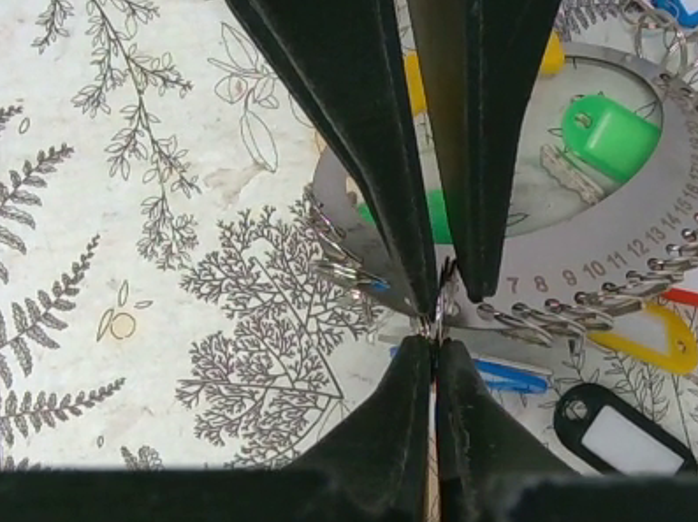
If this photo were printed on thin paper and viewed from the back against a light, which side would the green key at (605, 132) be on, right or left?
Left
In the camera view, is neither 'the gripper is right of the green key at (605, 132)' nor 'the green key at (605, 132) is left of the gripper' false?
No
